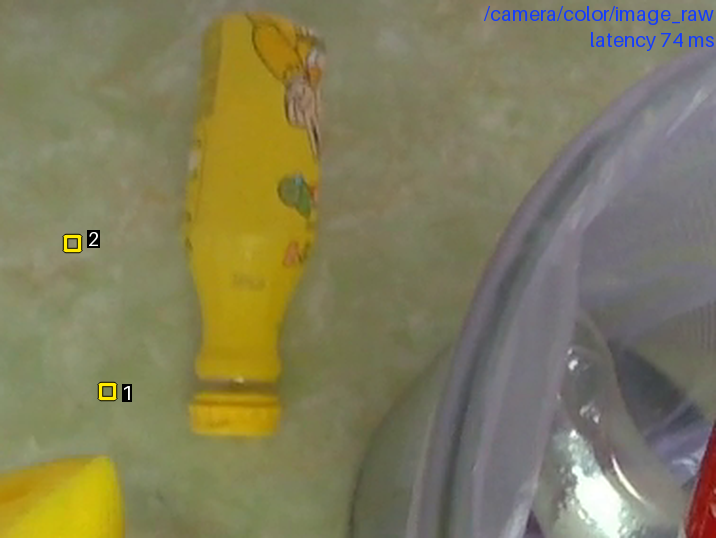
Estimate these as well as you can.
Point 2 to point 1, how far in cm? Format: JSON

{"estimate_cm": 8.1}

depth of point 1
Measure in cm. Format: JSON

{"estimate_cm": 38.9}

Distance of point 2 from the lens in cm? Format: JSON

{"estimate_cm": 40.8}

